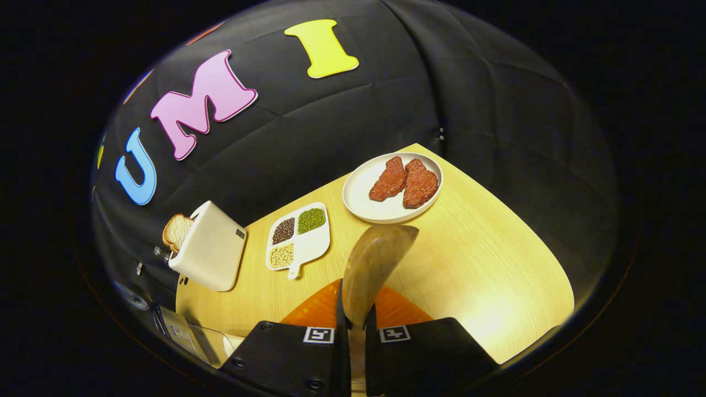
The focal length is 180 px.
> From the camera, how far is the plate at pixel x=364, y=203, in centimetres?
approximately 32.9 centimetres
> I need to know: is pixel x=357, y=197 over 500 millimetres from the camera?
no
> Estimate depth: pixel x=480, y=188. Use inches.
approximately 9.6 inches
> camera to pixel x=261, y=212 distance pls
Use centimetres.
approximately 56.0 centimetres
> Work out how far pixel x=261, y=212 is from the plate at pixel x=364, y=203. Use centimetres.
approximately 41.8 centimetres
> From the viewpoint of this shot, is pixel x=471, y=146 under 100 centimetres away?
yes
